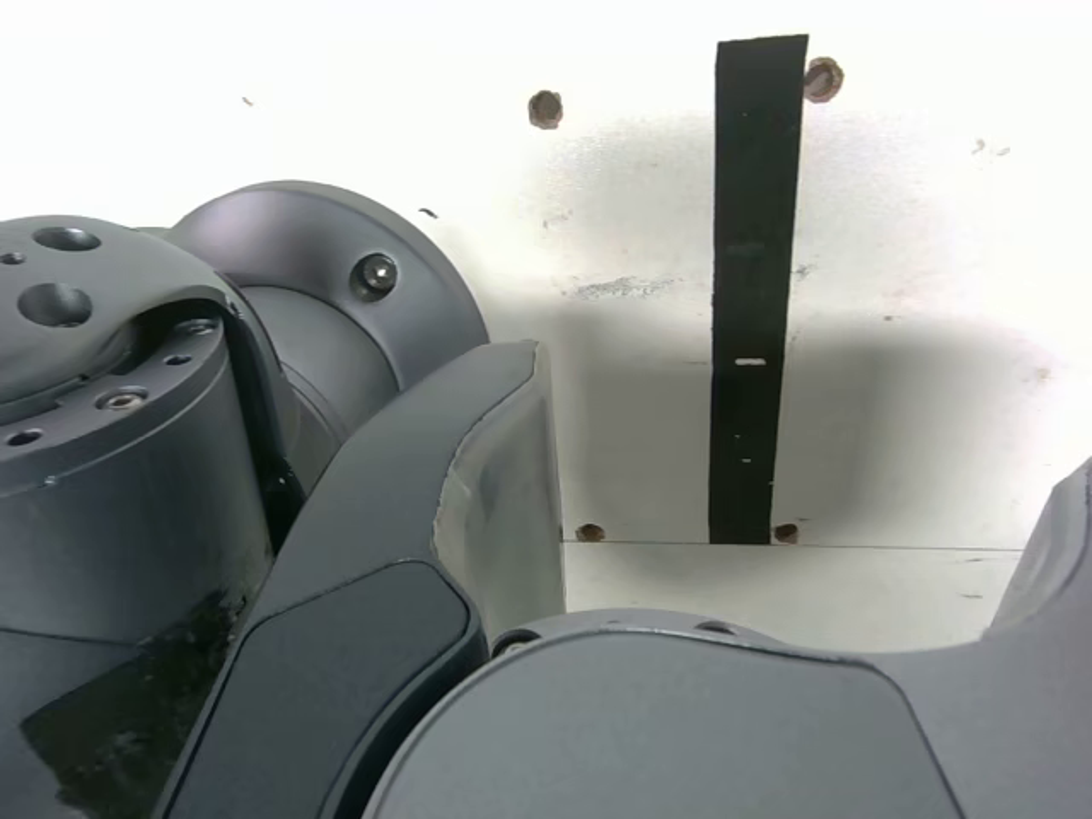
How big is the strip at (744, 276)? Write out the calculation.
Real size ≈ 14.8 cm
Edges: (726, 542), (762, 38)
Apparent size = √((762 − 726)² + (542 − 38)²) = 505 px
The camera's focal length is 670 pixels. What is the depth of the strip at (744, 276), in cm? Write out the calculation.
Distance from the camera = focal length × real size / apparent size = 670 × 14.8 / 505 = 19.6 cm
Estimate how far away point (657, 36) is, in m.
0.15
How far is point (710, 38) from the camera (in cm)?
15.0
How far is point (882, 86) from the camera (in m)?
0.15
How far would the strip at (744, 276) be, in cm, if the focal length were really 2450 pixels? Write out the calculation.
Distance from the camera = focal length × real size / apparent size = 2450 × 14.8 / 505 = 71.8 cm
